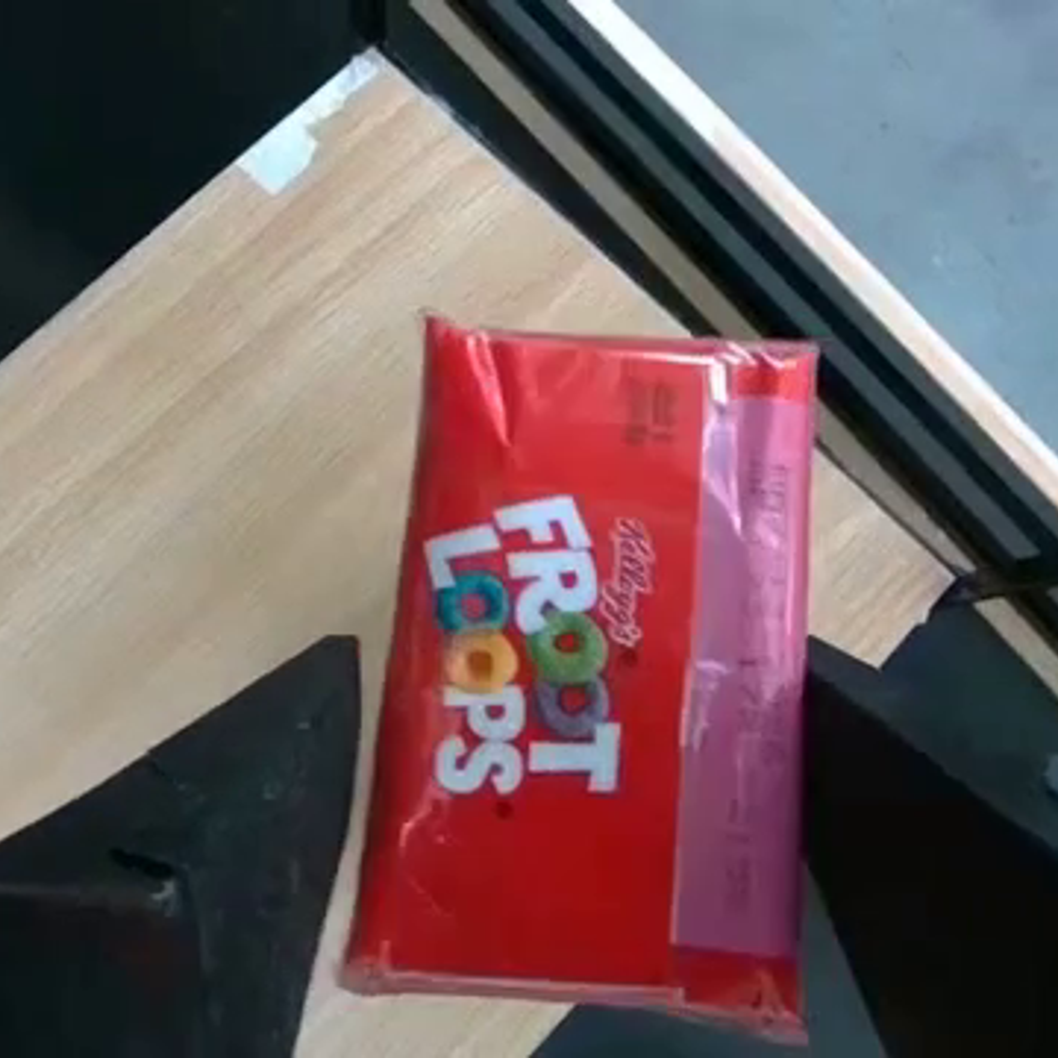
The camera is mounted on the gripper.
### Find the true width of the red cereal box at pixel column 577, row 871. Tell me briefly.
Around 1.6 in across.

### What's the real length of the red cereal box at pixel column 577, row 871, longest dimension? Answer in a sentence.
It comes to about 2.7 in.

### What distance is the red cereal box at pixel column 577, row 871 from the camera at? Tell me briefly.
Close to 3.7 in.

